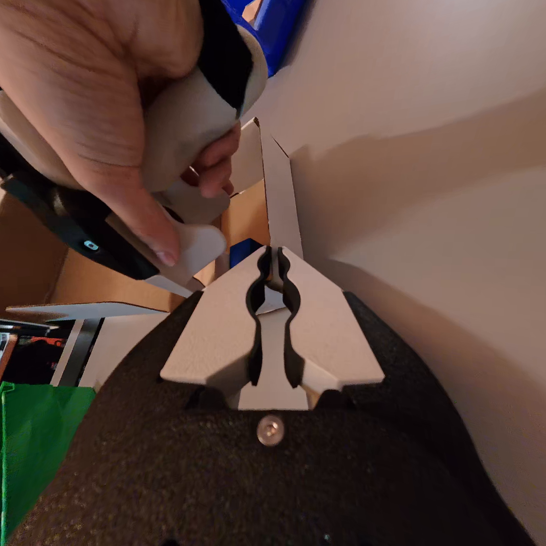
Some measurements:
The distance from the camera to the spot at (27, 407) is 269 mm.
Judging by eye, the spot at (405, 187) is 157 mm from the camera.
The range from the camera to the spot at (479, 203) is 129 mm.
Looking through the camera, the spot at (377, 12) is about 219 mm away.
Along the camera's viewing axis, the spot at (115, 129) is 79 mm out.
